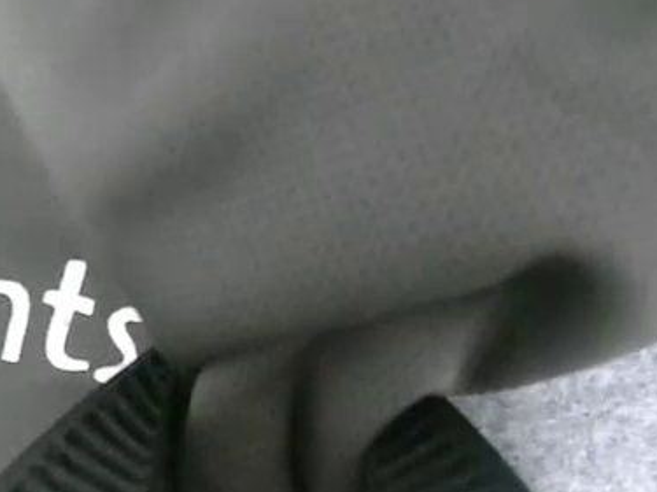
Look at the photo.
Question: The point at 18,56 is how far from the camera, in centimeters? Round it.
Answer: Its depth is about 11 cm.

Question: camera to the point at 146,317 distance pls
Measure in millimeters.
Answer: Depth: 119 mm.

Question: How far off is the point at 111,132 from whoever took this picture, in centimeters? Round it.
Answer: 11 cm.

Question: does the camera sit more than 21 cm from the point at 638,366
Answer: no

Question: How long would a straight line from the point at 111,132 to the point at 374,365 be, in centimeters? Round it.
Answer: I'd say 5 cm.

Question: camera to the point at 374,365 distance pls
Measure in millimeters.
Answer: Its depth is about 113 mm.

